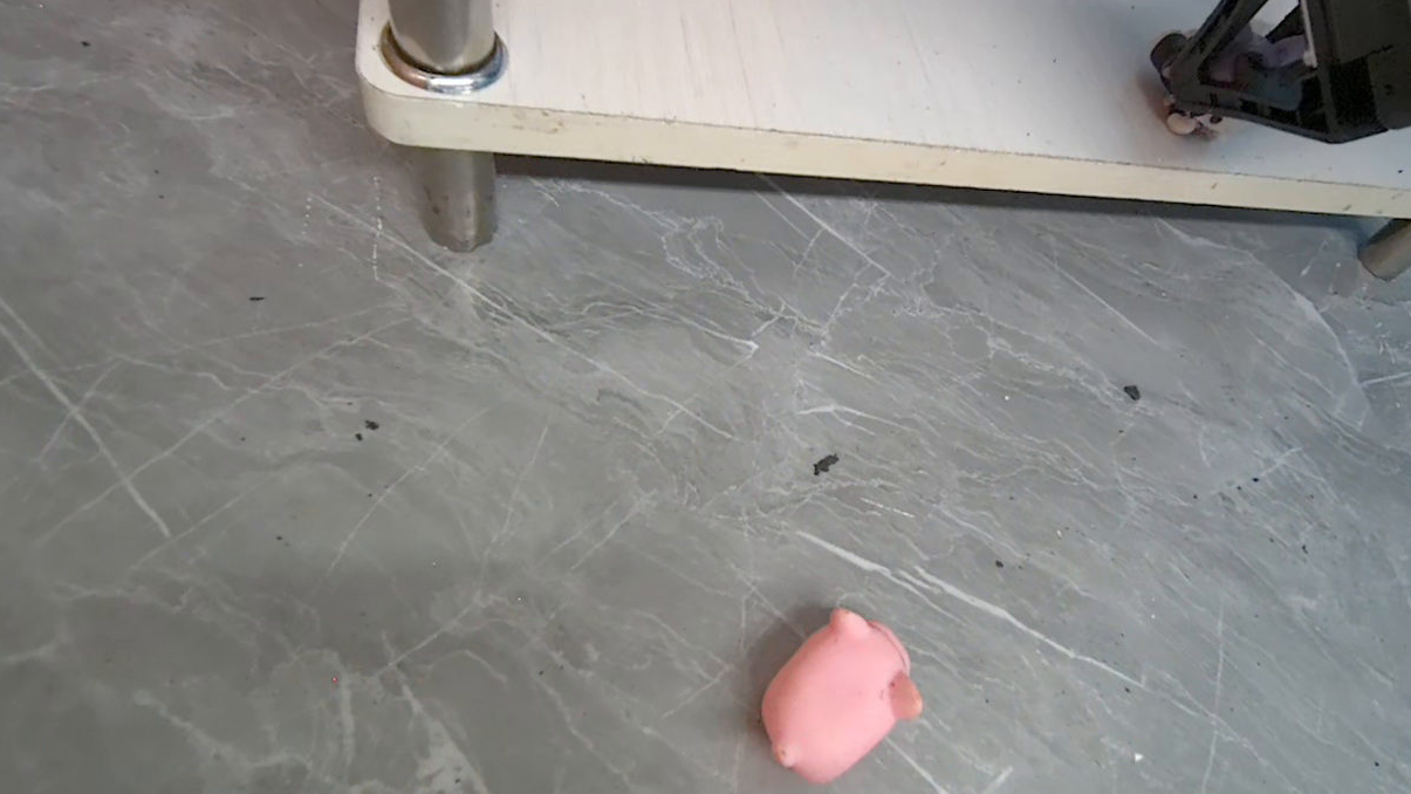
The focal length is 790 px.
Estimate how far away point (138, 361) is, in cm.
21.4
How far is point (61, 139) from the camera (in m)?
0.237
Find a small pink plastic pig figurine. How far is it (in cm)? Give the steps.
Location: (841, 689)
Edge pixels: (772, 743), (900, 644)
Span in pixels = √((900 − 772)² + (743 − 644)²) = 162 px
True span ≈ 4.2 cm
Depth = focal length × true span ÷ span in pixels = 790 × 4.2 ÷ 162 = 20.5 cm
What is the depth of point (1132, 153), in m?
0.291
